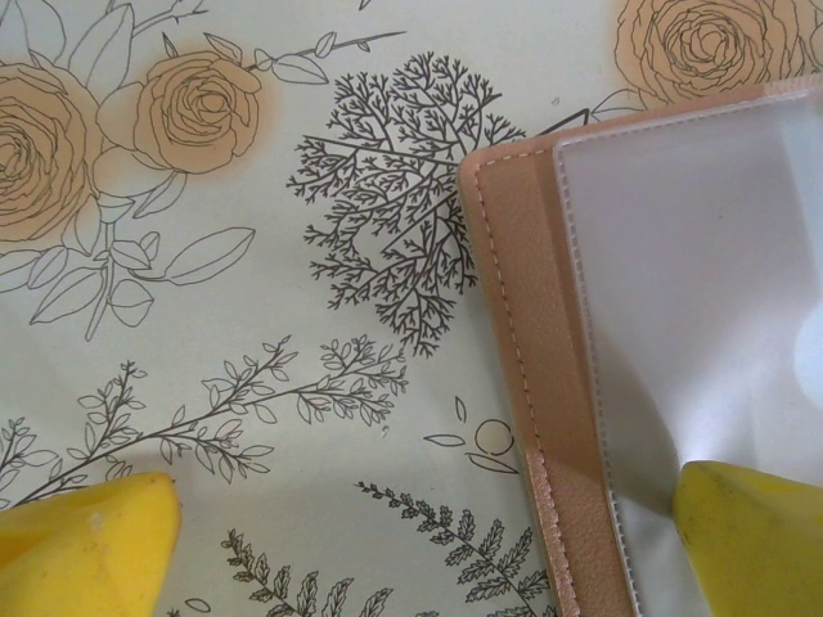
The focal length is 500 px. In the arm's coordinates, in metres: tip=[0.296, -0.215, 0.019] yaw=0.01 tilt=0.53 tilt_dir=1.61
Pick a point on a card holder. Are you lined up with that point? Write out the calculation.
Card holder: at (647, 243)
Going straight down, the gripper lands at: (425, 485)
Offset right in the image ≈ 0.041 m
Offset up in the image ≈ 0.047 m
Image right, in the arm's axes = (cos(yaw), sin(yaw)) = (cos(0.01), sin(0.01)) = (1.000, 0.010)
Image up, in the arm's axes = (-sin(yaw), cos(yaw)) = (-0.010, 1.000)
Move = offset right * image right + offset up * image up = 0.041 * (1.000, 0.010) + 0.047 * (-0.010, 1.000) = (0.041, 0.047) m
New position = tip + move = (0.296, -0.215) + (0.041, 0.047) = (0.337, -0.168) m
Length of the move = sqrt(0.041^2 + 0.047^2) = 0.062 m
Lined up (within 0.02 m)? 0.062 >= 0.02, so no
